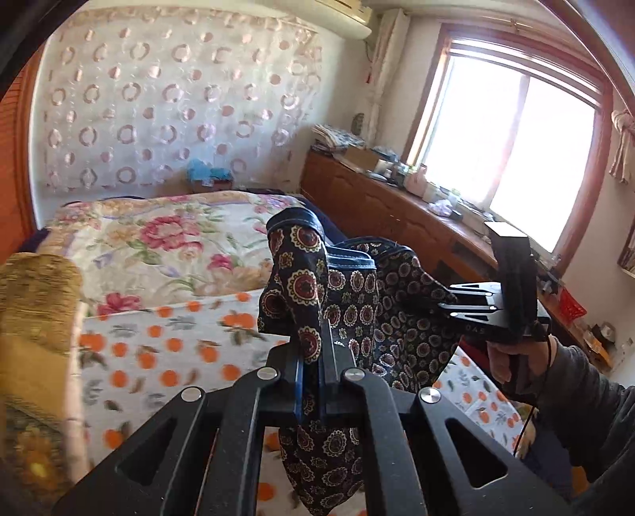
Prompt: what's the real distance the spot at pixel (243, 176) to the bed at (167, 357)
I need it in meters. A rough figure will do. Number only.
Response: 1.89

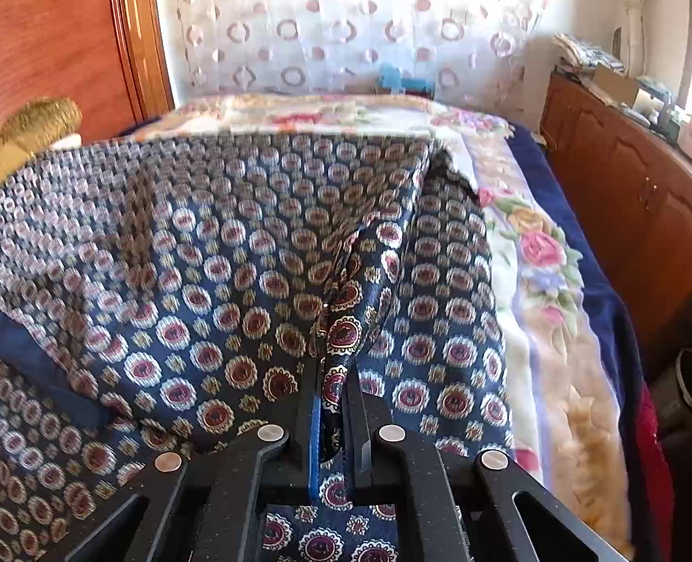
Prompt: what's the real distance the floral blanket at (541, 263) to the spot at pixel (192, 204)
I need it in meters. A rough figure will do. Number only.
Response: 0.64

